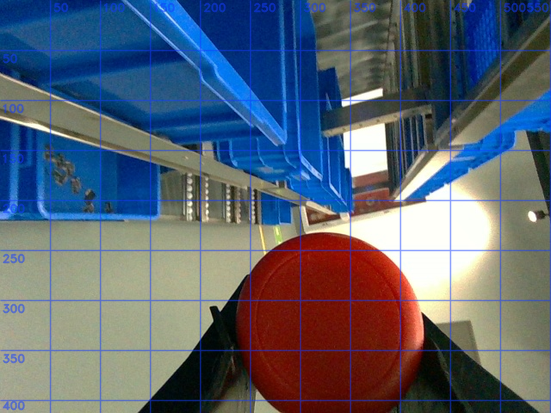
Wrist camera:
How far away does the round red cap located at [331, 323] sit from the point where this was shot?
approximately 71 millimeters
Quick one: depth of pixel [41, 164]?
approximately 717 millimeters
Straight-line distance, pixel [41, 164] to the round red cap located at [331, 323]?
approximately 829 millimeters
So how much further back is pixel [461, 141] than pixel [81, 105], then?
approximately 533 millimeters
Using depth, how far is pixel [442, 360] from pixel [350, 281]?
approximately 23 millimeters
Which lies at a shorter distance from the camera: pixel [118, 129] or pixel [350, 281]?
pixel [350, 281]
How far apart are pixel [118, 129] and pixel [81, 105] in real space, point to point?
approximately 53 millimeters
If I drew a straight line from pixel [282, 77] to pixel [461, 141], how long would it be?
approximately 603 millimeters
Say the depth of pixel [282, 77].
approximately 470 millimeters
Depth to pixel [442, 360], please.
approximately 68 millimeters
